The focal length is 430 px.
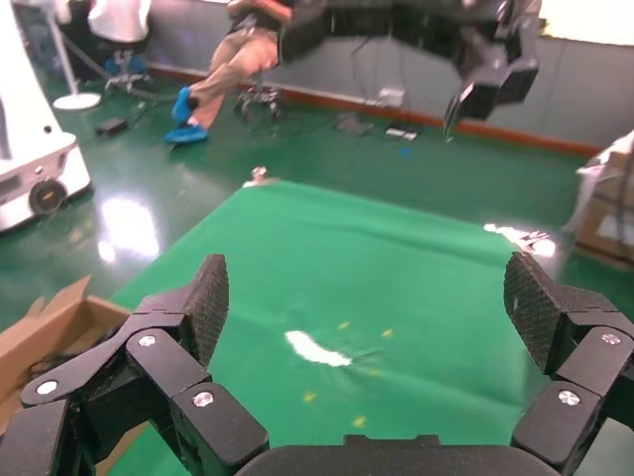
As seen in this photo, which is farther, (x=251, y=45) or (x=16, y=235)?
(x=251, y=45)

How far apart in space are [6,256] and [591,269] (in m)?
2.518

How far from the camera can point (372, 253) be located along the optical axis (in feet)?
2.461

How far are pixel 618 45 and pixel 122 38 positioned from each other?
3.511 meters

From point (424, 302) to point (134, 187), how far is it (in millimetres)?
2118

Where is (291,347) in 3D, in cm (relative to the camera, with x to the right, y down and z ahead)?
(-3.3, 14.8, 58.2)

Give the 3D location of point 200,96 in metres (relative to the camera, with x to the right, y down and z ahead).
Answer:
(-0.778, -0.951, 2.954)

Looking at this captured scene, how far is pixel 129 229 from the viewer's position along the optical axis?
6.816 ft

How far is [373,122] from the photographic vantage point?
3.295 metres

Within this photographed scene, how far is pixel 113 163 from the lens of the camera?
8.600 feet

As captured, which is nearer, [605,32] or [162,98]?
[605,32]

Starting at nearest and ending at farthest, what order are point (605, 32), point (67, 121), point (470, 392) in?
point (470, 392), point (605, 32), point (67, 121)

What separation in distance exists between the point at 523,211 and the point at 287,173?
1.362 meters

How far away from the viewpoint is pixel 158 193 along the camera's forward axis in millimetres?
2354

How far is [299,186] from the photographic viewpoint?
3.049ft

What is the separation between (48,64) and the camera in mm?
3882

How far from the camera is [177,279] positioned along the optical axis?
686 mm

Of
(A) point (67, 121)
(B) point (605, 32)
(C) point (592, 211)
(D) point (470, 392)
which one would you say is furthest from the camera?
(A) point (67, 121)

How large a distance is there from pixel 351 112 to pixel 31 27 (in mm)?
2753

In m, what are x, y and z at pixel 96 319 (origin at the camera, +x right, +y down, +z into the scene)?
(-0.290, 0.108, 0.583)

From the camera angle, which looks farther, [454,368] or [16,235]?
[16,235]

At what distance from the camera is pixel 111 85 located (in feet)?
12.391

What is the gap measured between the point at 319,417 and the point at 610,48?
296.3cm
